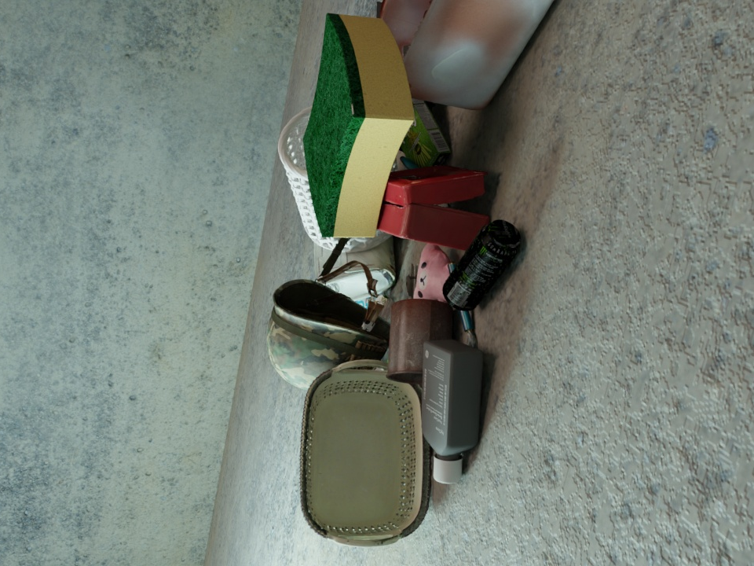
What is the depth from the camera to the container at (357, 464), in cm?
104.8
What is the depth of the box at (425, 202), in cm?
99.2
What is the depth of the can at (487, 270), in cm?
89.3
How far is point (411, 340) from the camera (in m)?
0.968
